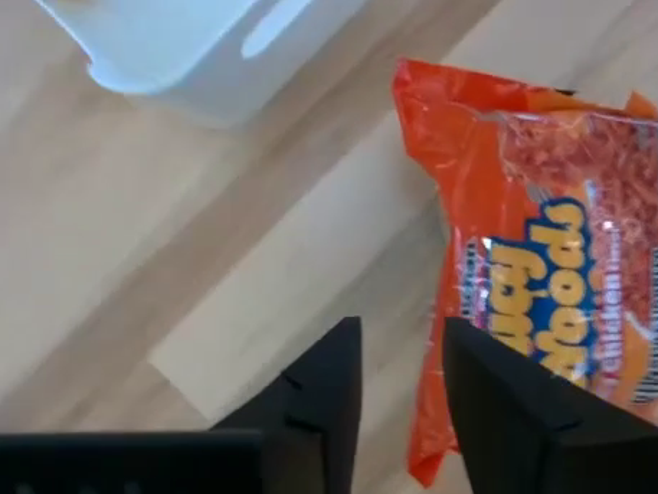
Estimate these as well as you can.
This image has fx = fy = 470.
am i left of the red packet near <556, 268>
Return a boolean. true
How much further along its pointing direction must the tool tip go to reach the level of the red packet near <556, 268> (cm)? around 6 cm
